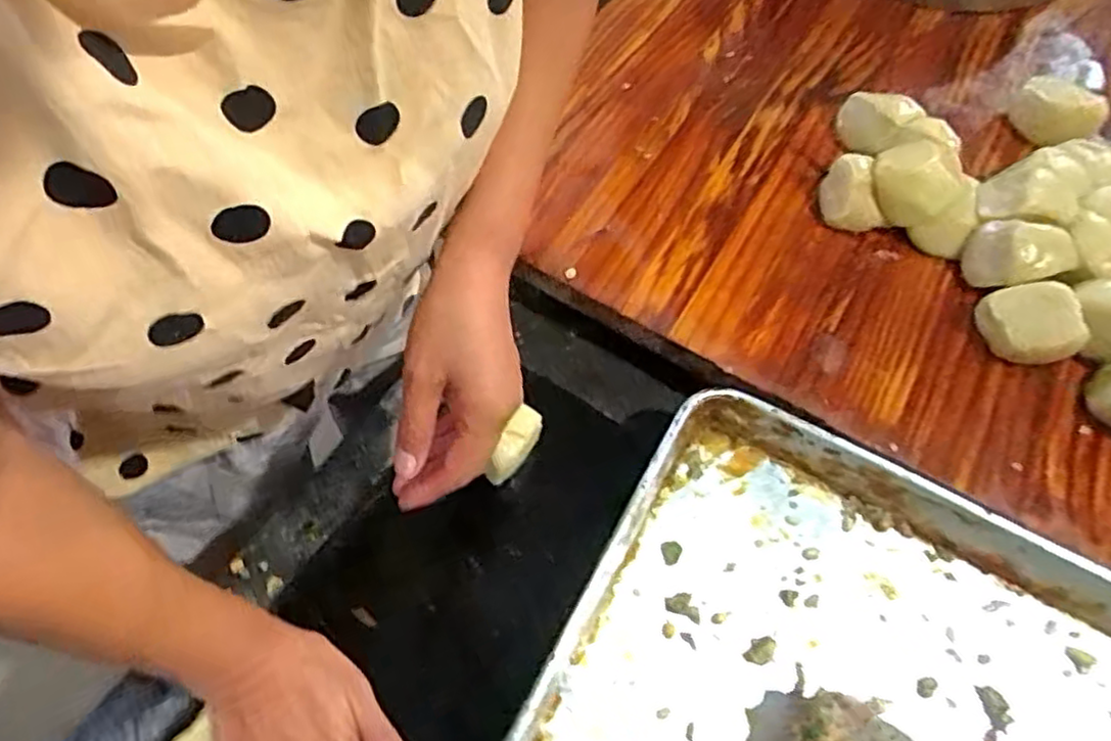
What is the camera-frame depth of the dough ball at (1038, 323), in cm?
51.0
